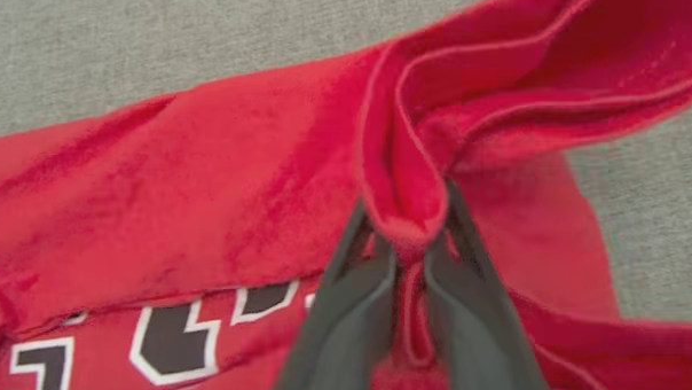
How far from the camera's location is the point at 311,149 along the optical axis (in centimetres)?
16.7

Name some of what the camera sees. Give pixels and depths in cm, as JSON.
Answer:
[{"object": "red jersey", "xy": [194, 199], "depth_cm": 17.2}]

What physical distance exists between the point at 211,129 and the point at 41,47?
0.292 ft

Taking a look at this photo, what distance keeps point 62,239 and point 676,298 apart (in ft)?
0.595

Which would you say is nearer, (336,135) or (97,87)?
(336,135)

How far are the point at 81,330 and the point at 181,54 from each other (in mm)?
95

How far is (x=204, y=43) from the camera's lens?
202mm

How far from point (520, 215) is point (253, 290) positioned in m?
0.078

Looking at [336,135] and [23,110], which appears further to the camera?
[23,110]

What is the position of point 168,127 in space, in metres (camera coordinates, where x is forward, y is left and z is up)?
(0.178, 0.054, 0.021)

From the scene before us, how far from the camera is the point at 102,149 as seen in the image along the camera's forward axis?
0.187 meters

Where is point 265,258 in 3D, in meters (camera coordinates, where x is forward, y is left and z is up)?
(0.163, 0.022, -0.018)

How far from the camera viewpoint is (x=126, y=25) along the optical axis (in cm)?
21.0

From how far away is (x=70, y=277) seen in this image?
0.581 ft

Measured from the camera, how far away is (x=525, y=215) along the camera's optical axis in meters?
0.156

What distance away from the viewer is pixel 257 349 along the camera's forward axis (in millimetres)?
159

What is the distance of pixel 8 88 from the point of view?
0.694ft
